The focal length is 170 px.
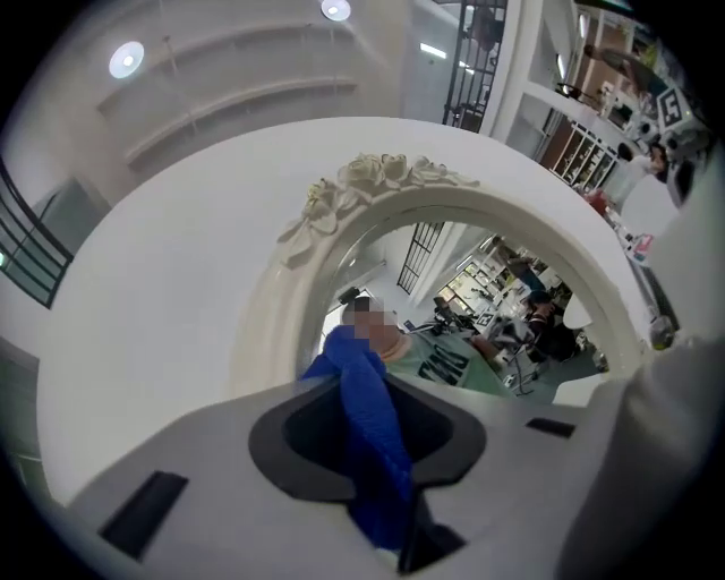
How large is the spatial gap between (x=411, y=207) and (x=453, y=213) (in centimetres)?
8.3

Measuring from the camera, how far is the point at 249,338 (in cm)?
9.6

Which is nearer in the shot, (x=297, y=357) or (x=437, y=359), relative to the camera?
(x=297, y=357)

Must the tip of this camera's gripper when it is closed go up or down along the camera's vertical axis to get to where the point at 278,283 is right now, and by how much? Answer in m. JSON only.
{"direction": "up", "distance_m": 0.057}

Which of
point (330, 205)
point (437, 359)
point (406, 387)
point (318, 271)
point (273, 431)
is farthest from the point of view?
point (437, 359)

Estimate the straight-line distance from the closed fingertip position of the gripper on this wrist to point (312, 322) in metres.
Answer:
0.054

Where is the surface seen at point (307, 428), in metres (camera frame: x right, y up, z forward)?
(-0.026, -0.065, 0.064)

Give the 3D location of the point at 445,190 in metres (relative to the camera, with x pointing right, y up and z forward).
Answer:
(0.116, 0.138, 0.209)

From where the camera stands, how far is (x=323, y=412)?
0.075 m

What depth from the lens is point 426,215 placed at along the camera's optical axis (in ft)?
0.784

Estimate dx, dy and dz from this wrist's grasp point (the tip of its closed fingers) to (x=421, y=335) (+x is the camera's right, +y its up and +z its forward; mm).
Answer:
(220, -132, 525)

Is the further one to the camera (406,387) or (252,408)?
(406,387)

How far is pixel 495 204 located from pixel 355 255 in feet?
0.786

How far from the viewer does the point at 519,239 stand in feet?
0.775

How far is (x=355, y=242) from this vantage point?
0.174m

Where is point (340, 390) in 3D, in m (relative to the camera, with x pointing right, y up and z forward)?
(-0.013, -0.058, 0.088)

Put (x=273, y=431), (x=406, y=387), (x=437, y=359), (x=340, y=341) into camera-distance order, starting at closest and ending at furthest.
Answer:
(x=273, y=431) < (x=406, y=387) < (x=340, y=341) < (x=437, y=359)

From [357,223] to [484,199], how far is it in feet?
0.692

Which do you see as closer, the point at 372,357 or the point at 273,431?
the point at 273,431

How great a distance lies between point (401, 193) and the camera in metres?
0.191

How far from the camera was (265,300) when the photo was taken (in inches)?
4.29

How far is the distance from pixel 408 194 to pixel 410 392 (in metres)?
0.211

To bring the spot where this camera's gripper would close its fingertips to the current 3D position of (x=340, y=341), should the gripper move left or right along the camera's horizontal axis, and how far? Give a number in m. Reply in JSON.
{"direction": "left", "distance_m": 0.023}

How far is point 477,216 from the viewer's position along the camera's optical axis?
9.47 inches

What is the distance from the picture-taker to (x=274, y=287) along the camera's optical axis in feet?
0.373

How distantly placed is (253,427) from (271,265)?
0.109m

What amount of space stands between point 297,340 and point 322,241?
3.18 inches
